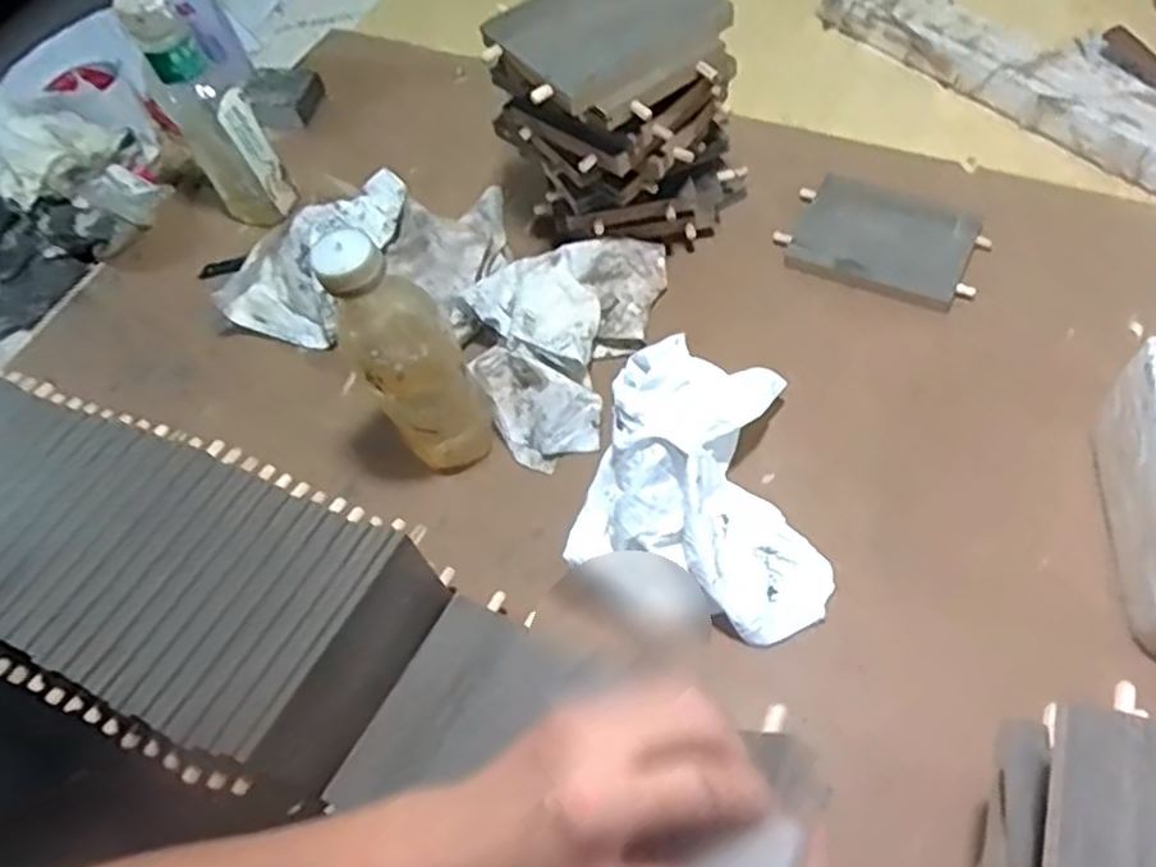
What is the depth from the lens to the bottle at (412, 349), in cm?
57.2
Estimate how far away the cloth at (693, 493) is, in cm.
58.8
